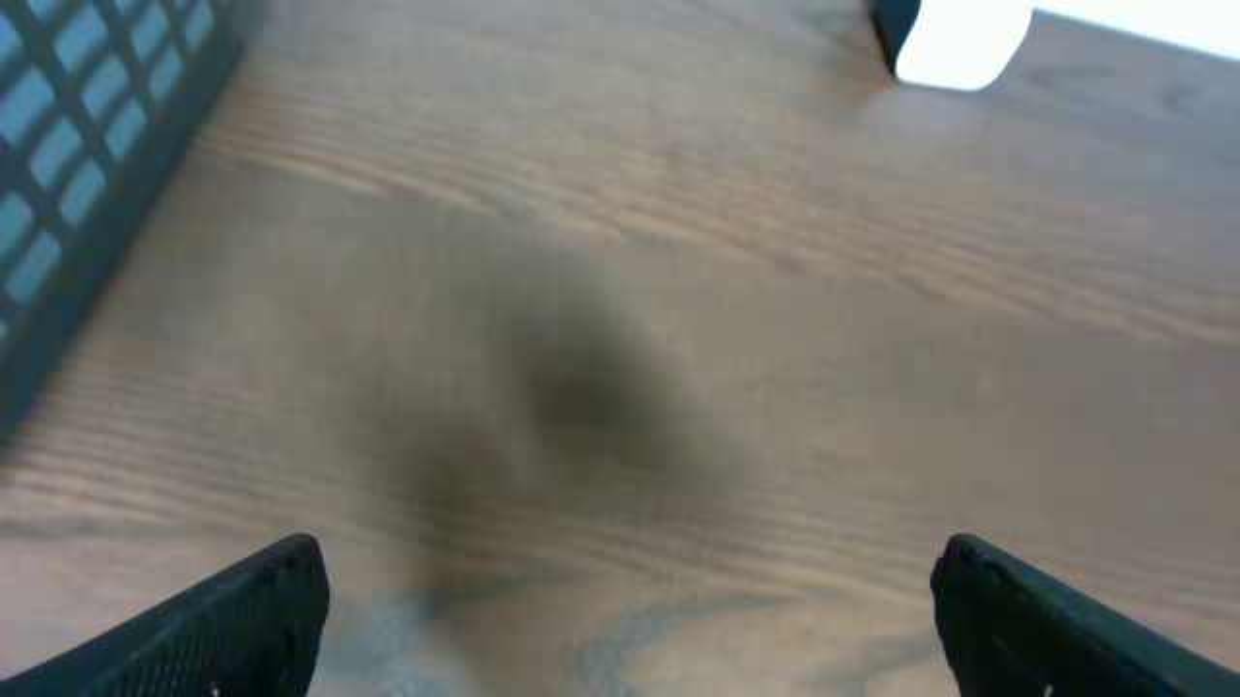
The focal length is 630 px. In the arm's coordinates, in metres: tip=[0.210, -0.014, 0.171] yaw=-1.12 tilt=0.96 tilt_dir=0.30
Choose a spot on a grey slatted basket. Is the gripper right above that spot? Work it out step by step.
Grey slatted basket: at (113, 64)
Going straight down, the gripper lands at: (525, 642)
Offset right in the picture ≈ -0.185 m
Offset up in the picture ≈ 0.198 m
Picture right, in the arm's axes = (cos(yaw), sin(yaw)) = (cos(-1.12), sin(-1.12)) = (0.436, -0.900)
Picture up, in the arm's axes = (-sin(yaw), cos(yaw)) = (0.900, 0.436)
Move = offset right × picture right + offset up × picture up = -0.185 × (0.436, -0.900) + 0.198 × (0.900, 0.436) = (0.098, 0.253) m
Goal = tip + move = (0.210, -0.014) + (0.098, 0.253) = (0.308, 0.239) m
Length of the move = √(0.098² + 0.253²) = 0.271 m
Lined up (within 0.02 m)? 0.271 ≥ 0.02, so no
